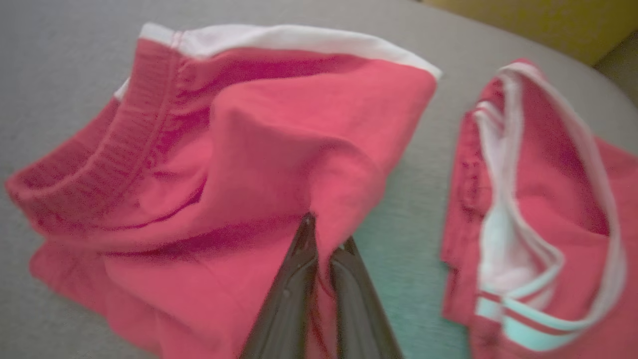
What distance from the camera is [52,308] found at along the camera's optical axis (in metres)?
0.122

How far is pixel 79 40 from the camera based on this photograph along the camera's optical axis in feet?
0.637

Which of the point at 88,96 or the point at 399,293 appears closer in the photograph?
the point at 399,293

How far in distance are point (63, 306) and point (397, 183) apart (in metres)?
0.209

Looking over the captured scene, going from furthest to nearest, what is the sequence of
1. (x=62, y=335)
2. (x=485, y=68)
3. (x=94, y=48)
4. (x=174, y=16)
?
(x=485, y=68)
(x=174, y=16)
(x=94, y=48)
(x=62, y=335)

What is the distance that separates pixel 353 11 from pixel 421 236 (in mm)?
267

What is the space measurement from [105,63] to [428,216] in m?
0.270

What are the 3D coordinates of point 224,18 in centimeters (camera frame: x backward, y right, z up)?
(-23.1, -9.1, 17.4)

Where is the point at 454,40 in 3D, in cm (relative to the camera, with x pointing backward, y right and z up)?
(-27.3, 15.5, 18.1)

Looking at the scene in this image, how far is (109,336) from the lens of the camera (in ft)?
0.398

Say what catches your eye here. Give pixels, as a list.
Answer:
- shorts (539, 210)
- red cloth (199, 149)

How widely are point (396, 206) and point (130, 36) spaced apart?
26.0 cm

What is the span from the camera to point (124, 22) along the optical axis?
210mm

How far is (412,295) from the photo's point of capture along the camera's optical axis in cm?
14.4

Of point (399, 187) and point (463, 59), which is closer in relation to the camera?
point (399, 187)

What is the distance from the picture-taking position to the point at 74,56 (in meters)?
0.185

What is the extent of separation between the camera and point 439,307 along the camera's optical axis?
143 millimetres

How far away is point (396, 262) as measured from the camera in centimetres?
15.0
